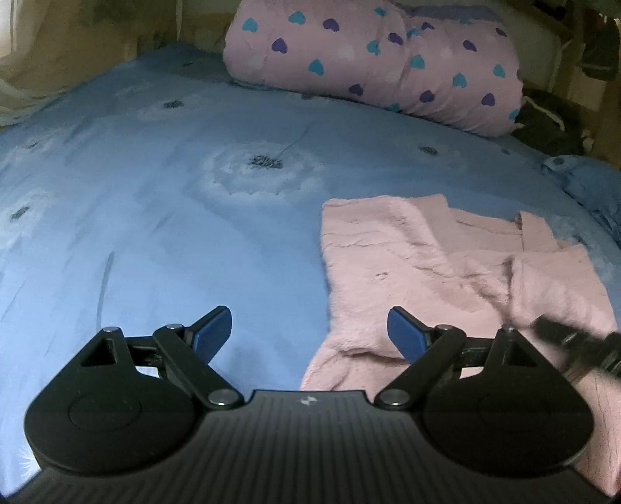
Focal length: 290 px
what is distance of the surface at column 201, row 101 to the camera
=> approximately 62 centimeters
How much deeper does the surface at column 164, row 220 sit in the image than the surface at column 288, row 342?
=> approximately 8 centimeters
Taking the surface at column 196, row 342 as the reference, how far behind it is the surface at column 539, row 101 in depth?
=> approximately 75 centimeters
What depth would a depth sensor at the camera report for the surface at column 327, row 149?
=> approximately 47 centimeters
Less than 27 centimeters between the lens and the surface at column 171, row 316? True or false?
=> true
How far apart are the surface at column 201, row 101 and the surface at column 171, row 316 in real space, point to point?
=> approximately 60 centimeters
